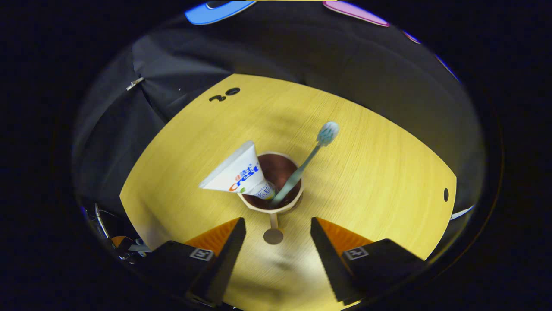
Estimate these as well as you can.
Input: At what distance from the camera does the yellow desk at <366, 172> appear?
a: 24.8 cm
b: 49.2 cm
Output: a
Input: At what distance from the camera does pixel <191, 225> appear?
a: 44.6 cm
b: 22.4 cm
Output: b
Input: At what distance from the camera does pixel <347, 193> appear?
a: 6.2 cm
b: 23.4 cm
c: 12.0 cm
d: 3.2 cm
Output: b
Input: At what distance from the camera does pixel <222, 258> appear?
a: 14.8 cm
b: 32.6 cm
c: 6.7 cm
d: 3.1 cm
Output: c
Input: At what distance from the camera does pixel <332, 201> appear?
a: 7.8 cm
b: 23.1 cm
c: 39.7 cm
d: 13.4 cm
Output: b
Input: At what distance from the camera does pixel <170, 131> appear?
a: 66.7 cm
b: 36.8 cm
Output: b
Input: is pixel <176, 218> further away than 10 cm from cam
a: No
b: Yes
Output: b
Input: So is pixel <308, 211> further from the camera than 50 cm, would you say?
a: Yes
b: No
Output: b
